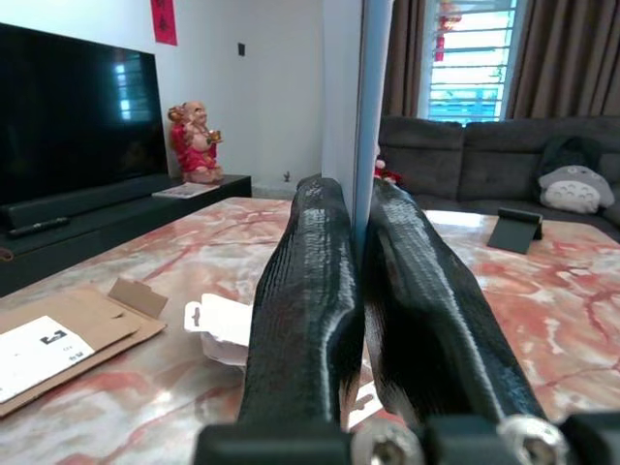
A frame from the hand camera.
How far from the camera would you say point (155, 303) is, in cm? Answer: The z-distance from the camera to point (155, 303) is 46.2cm.
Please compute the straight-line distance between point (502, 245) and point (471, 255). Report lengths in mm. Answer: Taking depth into account, point (502, 245) and point (471, 255) are 74mm apart.
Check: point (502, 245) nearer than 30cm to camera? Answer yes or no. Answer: No.
